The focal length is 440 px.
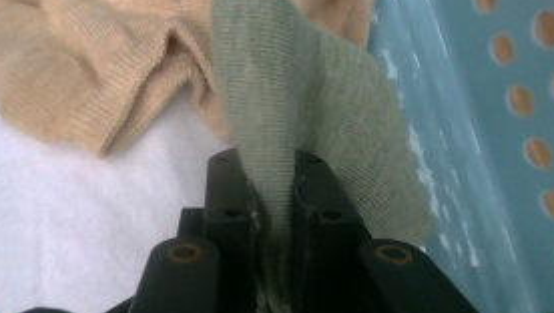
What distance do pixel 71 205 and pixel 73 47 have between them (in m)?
0.042

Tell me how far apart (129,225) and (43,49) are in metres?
0.052

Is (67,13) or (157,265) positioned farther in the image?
(67,13)

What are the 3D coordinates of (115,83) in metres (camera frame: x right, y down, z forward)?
(-0.040, -0.018, 0.105)

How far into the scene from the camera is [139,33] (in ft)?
0.363

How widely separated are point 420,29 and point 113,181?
10.5cm

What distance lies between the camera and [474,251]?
0.144 m

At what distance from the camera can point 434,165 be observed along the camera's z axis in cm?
14.5

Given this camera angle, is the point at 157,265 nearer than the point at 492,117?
Yes

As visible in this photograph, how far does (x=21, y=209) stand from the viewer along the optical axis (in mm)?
104

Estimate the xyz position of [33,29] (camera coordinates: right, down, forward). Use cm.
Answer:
(-6.7, -3.5, 11.3)

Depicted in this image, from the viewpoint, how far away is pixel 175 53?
0.112 metres

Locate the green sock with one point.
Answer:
(308, 97)

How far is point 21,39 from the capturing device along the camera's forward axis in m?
0.110

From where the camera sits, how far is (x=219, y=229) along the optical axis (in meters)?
0.076

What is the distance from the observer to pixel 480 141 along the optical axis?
145 mm

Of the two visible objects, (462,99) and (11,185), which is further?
(462,99)

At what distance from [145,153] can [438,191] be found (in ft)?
0.300
